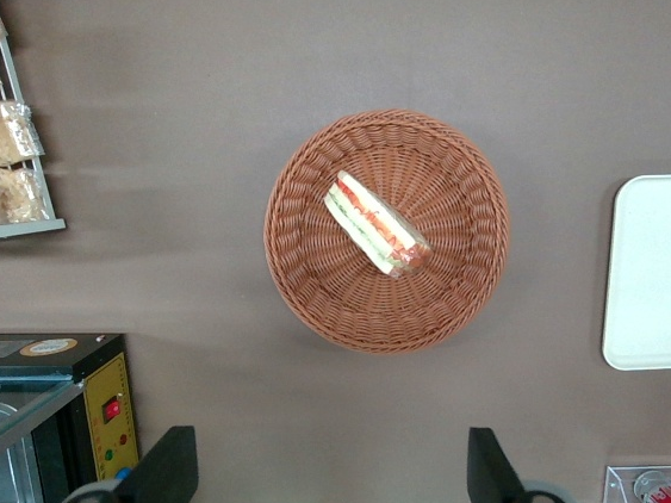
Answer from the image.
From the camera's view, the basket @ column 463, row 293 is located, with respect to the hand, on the right.
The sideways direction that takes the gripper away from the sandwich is left.
